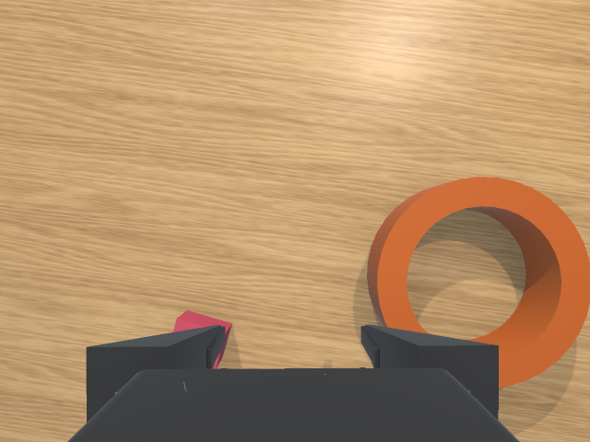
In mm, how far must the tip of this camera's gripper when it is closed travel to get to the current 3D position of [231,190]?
88

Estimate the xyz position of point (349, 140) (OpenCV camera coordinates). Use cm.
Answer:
(3.2, -4.7, 17.8)

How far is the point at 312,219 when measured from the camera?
17.8 centimetres

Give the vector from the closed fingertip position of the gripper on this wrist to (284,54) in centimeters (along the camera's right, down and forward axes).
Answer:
(-0.5, -14.9, 3.9)

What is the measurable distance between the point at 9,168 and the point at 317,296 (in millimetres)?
198

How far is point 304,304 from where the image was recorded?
178 mm

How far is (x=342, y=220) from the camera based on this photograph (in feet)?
0.58

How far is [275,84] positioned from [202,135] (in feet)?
0.17

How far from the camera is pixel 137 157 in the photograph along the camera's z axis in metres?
0.18

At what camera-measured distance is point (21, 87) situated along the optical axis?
182 millimetres

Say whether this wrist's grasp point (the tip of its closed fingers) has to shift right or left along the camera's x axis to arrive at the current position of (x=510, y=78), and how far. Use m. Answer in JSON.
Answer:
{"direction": "right", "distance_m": 0.125}

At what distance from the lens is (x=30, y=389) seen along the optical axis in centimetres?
18.1

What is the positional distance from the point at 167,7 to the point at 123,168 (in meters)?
0.10

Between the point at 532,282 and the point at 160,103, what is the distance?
0.23 metres

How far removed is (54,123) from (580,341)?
0.33 m

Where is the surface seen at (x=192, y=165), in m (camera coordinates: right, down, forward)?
(-0.060, -0.033, 0.180)

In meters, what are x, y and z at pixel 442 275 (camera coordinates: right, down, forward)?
(0.085, 0.032, 0.176)

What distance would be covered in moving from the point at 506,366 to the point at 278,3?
23.2cm

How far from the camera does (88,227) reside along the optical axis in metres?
0.18

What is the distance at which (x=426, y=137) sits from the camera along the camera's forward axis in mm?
177

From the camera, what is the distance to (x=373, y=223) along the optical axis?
17.7 centimetres
